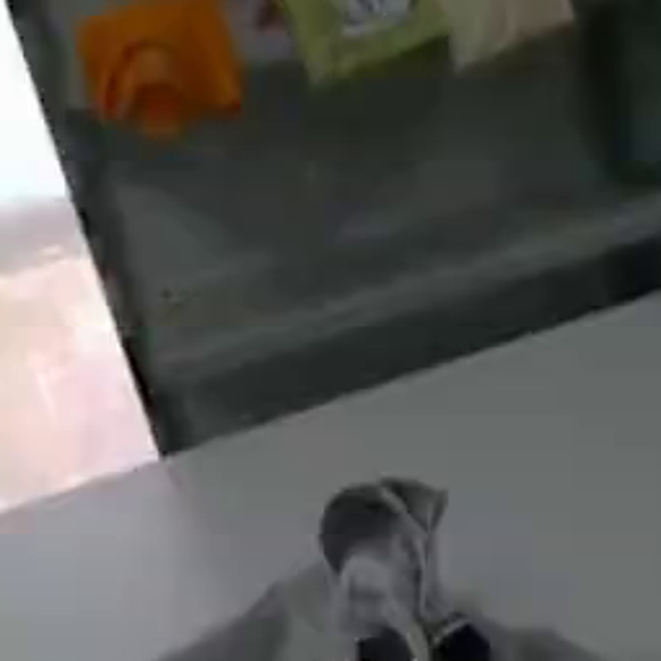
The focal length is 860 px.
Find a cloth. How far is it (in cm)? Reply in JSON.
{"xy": [154, 47], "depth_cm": 101.1}
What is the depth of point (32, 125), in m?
1.524
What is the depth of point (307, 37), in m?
1.065
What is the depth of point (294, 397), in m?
1.570
